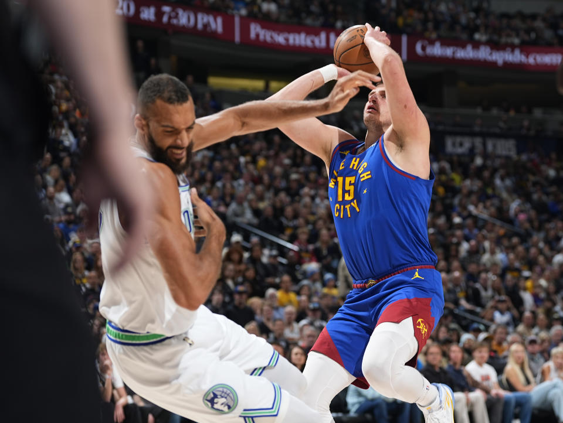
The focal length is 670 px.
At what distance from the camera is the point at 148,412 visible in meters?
7.85

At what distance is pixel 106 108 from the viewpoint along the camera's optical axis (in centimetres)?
106

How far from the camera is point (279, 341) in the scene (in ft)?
31.3

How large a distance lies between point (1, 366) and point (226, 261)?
10.4 m

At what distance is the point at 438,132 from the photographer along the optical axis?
2242cm

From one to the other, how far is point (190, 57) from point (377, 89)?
1979 cm

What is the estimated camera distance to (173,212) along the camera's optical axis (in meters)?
2.73

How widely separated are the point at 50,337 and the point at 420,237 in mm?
3426

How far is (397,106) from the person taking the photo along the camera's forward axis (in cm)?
420

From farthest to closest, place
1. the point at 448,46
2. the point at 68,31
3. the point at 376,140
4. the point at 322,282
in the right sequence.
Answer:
the point at 448,46
the point at 322,282
the point at 376,140
the point at 68,31

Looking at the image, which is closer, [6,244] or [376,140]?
[6,244]

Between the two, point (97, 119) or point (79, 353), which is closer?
point (97, 119)

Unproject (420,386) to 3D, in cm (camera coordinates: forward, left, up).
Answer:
(400, -82, -104)

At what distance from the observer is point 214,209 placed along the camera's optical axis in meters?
13.4

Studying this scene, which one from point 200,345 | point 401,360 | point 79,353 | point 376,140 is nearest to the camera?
point 79,353

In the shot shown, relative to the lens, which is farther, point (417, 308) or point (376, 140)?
point (376, 140)

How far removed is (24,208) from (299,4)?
23261 millimetres

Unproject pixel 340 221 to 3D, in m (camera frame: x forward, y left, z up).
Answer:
(4.61, -0.40, -0.07)

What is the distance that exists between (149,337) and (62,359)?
1.74 metres

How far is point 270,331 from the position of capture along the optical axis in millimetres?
9906

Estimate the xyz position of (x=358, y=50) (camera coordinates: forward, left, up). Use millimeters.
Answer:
(5008, -568, 1195)

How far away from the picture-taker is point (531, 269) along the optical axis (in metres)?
16.4

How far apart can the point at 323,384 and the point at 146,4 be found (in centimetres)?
1674
